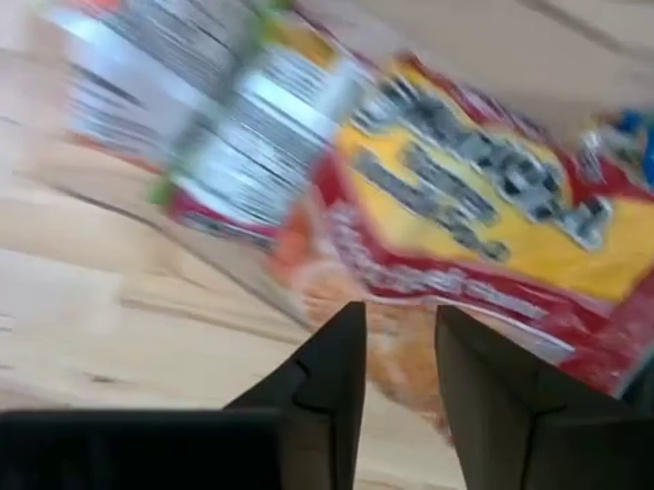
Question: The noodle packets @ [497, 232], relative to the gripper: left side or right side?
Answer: right

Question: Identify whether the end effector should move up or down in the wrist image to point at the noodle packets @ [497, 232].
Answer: up

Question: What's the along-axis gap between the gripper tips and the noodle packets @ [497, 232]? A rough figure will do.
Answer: roughly 34 mm

